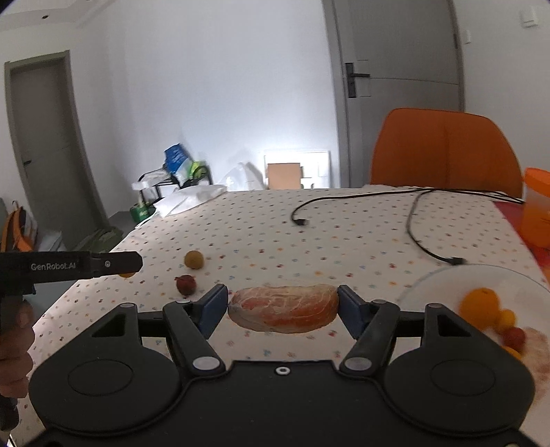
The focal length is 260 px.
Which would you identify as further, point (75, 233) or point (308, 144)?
point (75, 233)

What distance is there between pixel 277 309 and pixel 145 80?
2340 millimetres

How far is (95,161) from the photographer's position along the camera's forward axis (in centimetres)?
230.9

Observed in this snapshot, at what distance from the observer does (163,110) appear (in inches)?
72.92

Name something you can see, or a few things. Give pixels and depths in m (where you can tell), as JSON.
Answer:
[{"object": "peeled citrus segment", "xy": [283, 307], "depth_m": 0.116}, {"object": "glass plate", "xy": [431, 275]}]

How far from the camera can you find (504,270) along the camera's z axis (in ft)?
0.622

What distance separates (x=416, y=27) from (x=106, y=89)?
102.93 inches

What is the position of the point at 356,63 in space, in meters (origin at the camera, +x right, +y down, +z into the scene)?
(0.499, -1.008, 1.346)

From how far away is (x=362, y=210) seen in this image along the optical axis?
17.29 inches

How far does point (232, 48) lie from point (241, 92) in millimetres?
344

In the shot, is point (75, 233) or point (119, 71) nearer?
point (119, 71)

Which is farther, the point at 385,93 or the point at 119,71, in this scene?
the point at 119,71

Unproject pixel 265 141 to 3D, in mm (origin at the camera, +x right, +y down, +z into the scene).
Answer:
(-66, -583, 1782)

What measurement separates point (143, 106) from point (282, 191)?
1.990 m

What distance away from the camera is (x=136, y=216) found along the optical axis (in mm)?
2115

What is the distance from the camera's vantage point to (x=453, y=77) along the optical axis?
1.171 m

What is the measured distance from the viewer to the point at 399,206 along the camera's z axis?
0.434 meters

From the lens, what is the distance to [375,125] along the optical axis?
150.7 cm
